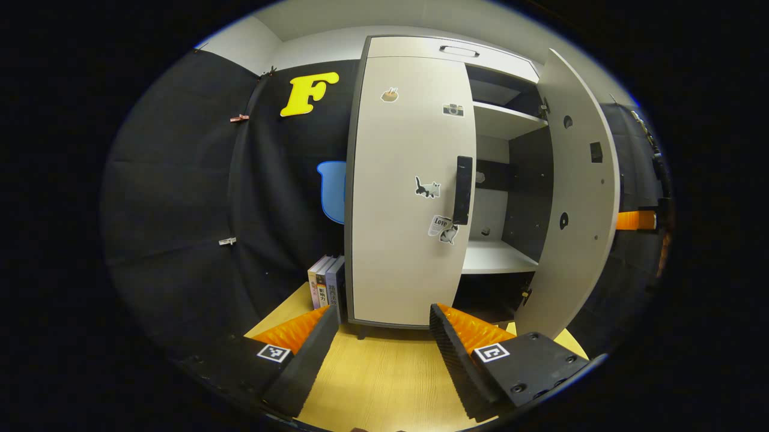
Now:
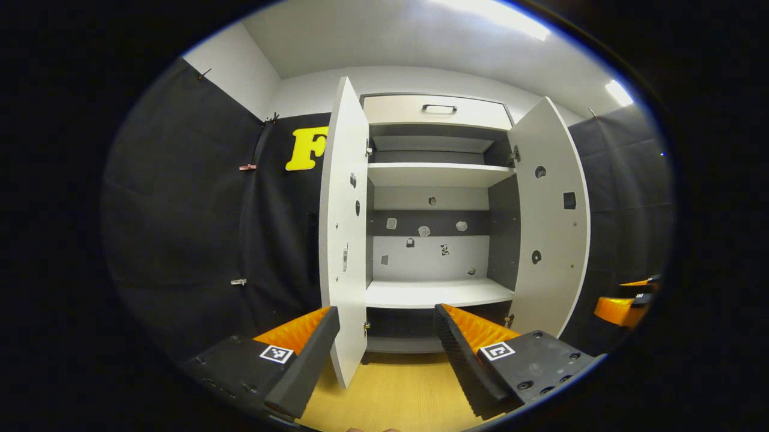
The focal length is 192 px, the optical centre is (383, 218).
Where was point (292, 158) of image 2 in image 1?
[288, 104]
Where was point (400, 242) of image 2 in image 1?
hidden
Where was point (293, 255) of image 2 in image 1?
[286, 209]
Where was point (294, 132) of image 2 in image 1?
[292, 80]
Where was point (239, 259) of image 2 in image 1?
[228, 215]
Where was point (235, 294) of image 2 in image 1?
[223, 256]
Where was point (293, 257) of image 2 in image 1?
[286, 210]
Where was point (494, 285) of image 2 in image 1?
[512, 251]
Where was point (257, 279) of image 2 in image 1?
[247, 236]
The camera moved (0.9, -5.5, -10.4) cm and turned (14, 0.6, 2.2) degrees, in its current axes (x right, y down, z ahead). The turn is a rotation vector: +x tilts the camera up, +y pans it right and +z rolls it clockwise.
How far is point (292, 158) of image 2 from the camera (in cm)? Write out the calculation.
In image 1: (288, 104)
Lens distortion: too large to triangulate
Estimated depth ≈ 94.2 cm
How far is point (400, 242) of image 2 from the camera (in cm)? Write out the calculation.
In image 1: hidden, so can't triangulate
Estimated depth ≈ 77.0 cm
